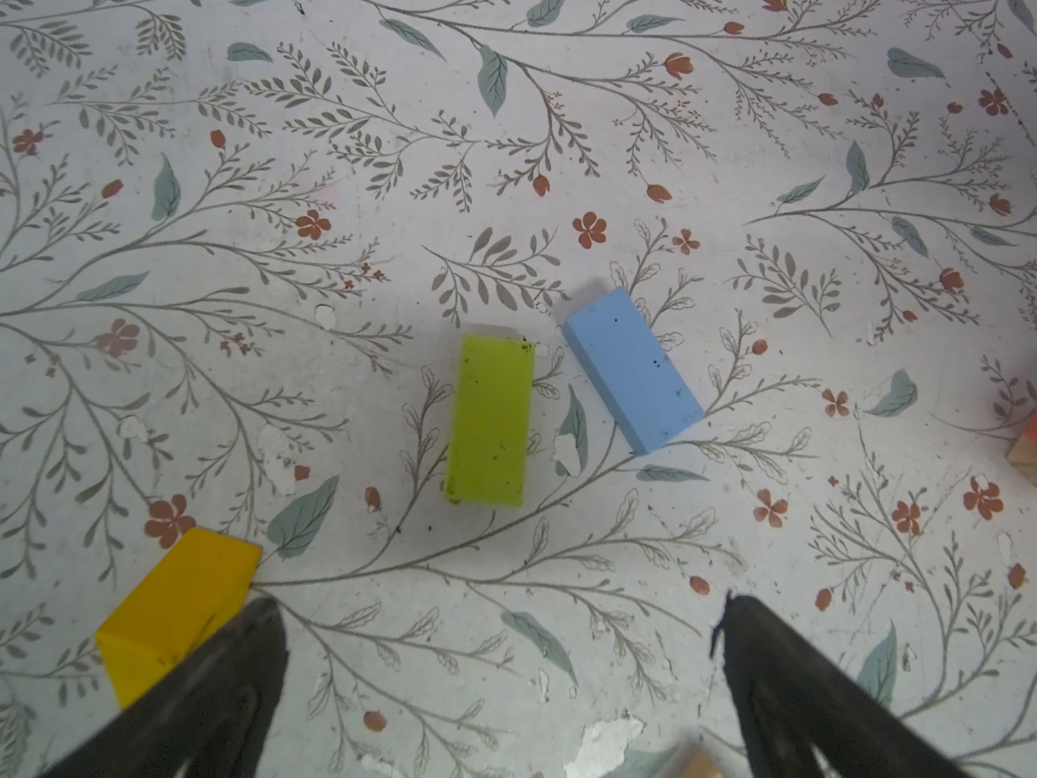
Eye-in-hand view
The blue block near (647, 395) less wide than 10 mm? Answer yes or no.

no

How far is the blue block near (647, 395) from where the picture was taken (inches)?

7.3 in

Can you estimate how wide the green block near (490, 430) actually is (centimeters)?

2.9 cm

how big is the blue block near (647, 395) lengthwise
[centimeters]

5.9 cm

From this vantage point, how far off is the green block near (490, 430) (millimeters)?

179 mm

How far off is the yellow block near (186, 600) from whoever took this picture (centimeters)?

15.6 cm

